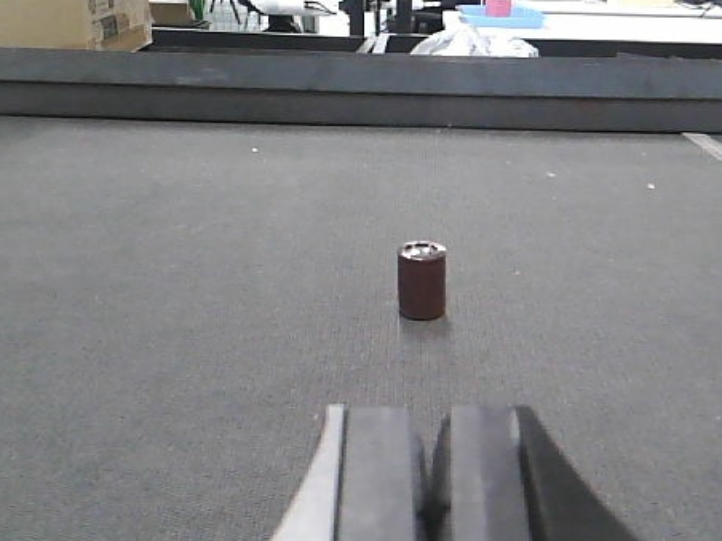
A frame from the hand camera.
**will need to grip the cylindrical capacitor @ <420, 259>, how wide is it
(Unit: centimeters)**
3.0 cm

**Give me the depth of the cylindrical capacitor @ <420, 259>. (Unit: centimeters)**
48.0 cm

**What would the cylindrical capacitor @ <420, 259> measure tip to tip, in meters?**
0.050 m

